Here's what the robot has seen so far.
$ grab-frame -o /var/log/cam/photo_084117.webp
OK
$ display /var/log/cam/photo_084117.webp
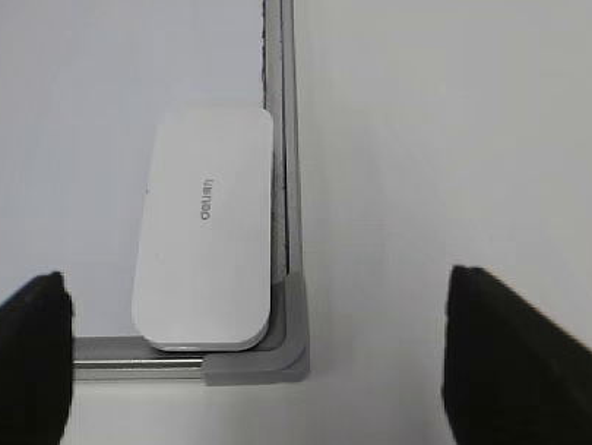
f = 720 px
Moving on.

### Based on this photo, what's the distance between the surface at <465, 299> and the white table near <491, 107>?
33.9 cm

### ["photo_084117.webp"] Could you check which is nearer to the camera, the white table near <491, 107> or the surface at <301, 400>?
the surface at <301, 400>

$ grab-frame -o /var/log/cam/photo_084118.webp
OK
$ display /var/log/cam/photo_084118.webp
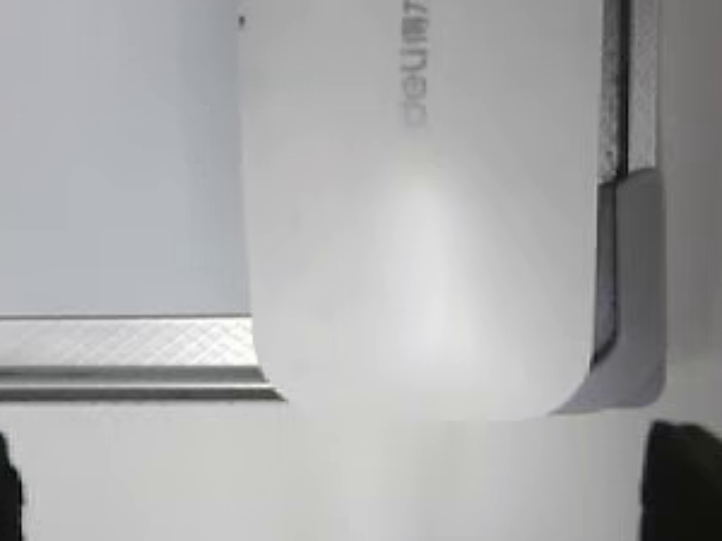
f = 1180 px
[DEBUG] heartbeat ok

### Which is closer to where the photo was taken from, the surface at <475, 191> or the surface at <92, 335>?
the surface at <475, 191>

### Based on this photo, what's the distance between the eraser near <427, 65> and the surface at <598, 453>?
10.0 cm

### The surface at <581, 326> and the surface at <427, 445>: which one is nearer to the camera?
the surface at <581, 326>

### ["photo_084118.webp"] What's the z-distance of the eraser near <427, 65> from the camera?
22.0 cm

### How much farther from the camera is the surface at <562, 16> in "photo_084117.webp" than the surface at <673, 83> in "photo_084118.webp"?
21.7 cm

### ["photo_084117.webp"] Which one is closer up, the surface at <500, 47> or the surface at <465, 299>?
the surface at <465, 299>

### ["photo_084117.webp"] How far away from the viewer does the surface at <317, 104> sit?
42.7 cm

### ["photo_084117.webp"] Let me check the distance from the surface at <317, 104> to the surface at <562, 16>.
17.2 cm

